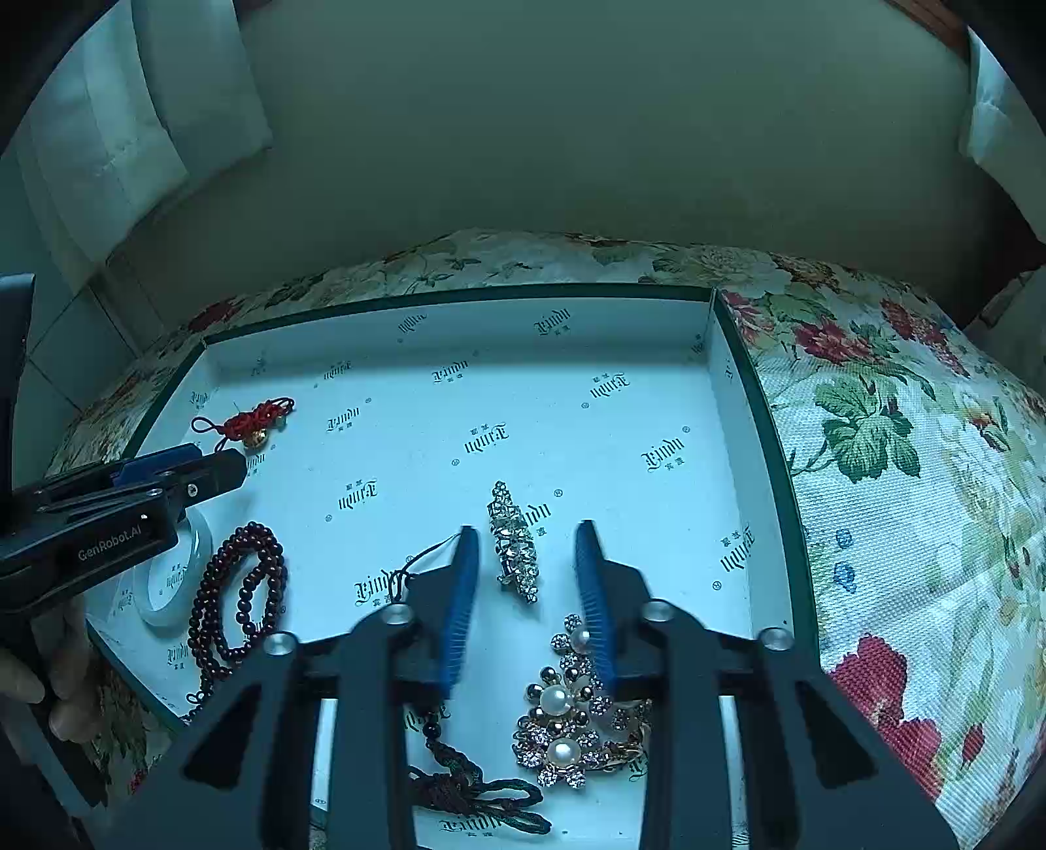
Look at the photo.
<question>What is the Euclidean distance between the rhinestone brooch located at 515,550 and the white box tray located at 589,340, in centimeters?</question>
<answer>10.9</answer>
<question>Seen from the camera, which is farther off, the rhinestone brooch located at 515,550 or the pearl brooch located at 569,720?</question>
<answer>rhinestone brooch</answer>
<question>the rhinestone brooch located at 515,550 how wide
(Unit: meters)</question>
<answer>0.013</answer>
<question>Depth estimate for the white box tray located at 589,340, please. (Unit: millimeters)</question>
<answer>188</answer>
